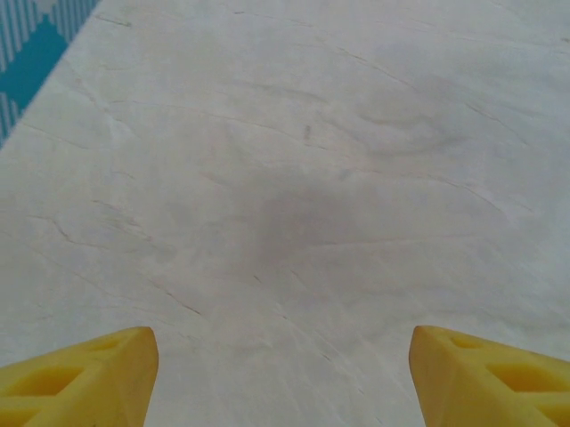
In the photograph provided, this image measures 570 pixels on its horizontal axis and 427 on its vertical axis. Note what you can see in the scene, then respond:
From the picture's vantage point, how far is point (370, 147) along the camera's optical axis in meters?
0.239

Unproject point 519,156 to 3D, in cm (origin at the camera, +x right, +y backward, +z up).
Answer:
(15.7, -22.7, 3.8)

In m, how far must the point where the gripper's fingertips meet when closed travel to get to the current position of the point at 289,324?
0.112

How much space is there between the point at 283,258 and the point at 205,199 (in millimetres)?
67

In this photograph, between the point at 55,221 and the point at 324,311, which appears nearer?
the point at 324,311

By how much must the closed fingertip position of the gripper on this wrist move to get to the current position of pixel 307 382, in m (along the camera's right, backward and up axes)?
(0.014, -0.096, -0.056)

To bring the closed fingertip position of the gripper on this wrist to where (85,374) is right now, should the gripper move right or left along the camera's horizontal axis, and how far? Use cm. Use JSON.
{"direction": "left", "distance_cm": 3.8}

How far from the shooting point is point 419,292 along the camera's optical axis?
0.201 metres

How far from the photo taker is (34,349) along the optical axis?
20.8cm

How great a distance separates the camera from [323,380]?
189 mm

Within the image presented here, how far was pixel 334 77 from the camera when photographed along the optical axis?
0.263m

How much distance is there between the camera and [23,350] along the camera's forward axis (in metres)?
0.209

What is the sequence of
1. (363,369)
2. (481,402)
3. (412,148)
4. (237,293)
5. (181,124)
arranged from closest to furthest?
(481,402) → (363,369) → (237,293) → (412,148) → (181,124)

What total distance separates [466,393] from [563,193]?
0.688 ft

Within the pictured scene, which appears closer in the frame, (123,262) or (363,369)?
(363,369)

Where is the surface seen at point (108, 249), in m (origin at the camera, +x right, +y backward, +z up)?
(-0.112, -0.228, -0.023)

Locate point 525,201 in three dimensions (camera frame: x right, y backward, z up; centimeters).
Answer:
(15.2, -21.5, 0.8)

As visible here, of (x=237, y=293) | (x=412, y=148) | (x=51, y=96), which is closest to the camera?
(x=237, y=293)

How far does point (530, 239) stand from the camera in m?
0.207

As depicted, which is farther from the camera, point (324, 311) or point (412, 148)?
point (412, 148)

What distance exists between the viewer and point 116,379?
0.238 ft

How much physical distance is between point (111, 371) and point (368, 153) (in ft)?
0.673

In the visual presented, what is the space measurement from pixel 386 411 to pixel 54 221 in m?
0.239

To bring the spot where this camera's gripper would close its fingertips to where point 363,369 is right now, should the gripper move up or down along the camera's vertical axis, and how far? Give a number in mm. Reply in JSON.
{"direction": "down", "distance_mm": 49}

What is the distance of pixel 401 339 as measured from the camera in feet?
0.633

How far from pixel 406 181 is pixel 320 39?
0.138 meters
